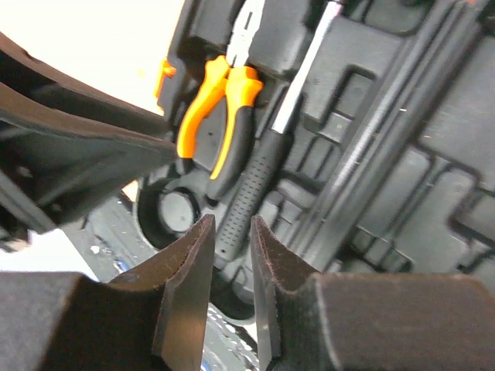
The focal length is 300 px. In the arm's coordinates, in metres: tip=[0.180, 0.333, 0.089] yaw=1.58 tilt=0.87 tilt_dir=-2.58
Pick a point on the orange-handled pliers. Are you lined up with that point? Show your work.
Orange-handled pliers: at (229, 79)
Going straight down, the gripper lands at: (277, 203)
Error right in the picture: about -0.034 m
Error up in the picture: about 0.078 m
Picture right, in the arm's axes = (cos(yaw), sin(yaw)) = (cos(1.58), sin(1.58)) = (-0.009, 1.000)
Picture up, in the arm's axes = (-sin(yaw), cos(yaw)) = (-1.000, -0.009)
Move = error right * picture right + error up * picture up = -0.034 * (-0.009, 1.000) + 0.078 * (-1.000, -0.009) = (-0.078, -0.035) m
Goal = tip + move = (0.180, 0.333) + (-0.078, -0.035) = (0.102, 0.298) m
Length of the move = sqrt((-0.078)^2 + (-0.035)^2) = 0.085 m
Lined up (within 0.02 m)? 0.085 >= 0.02, so no
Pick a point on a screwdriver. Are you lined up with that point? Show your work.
Screwdriver: at (265, 162)
Going straight down, the gripper lands at: (277, 203)
Error right in the picture: about -0.011 m
Error up in the picture: about 0.025 m
Picture right, in the arm's axes = (cos(yaw), sin(yaw)) = (cos(1.58), sin(1.58)) = (-0.009, 1.000)
Picture up, in the arm's axes = (-sin(yaw), cos(yaw)) = (-1.000, -0.009)
Move = error right * picture right + error up * picture up = -0.011 * (-0.009, 1.000) + 0.025 * (-1.000, -0.009) = (-0.025, -0.011) m
Goal = tip + move = (0.180, 0.333) + (-0.025, -0.011) = (0.155, 0.322) m
Length of the move = sqrt((-0.025)^2 + (-0.011)^2) = 0.027 m
Lined up (within 0.02 m)? 0.027 >= 0.02, so no
